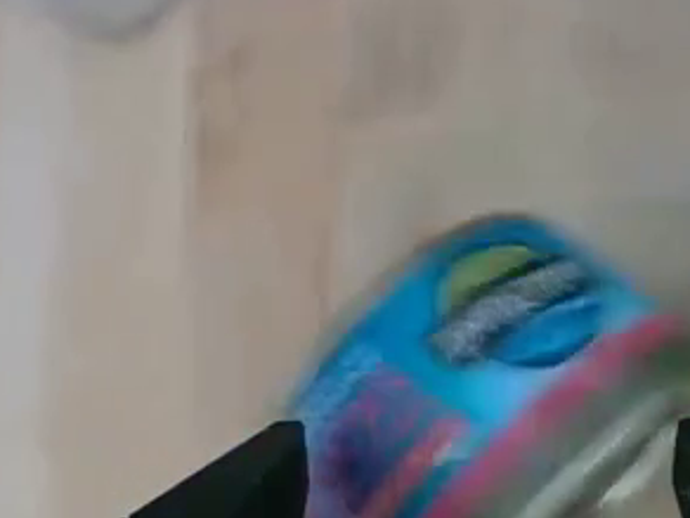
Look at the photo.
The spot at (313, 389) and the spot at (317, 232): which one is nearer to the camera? The spot at (313, 389).
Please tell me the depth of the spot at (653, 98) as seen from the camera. ~0.177m.
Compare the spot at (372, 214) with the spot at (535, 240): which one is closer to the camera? The spot at (535, 240).
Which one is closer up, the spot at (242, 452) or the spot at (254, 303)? The spot at (242, 452).
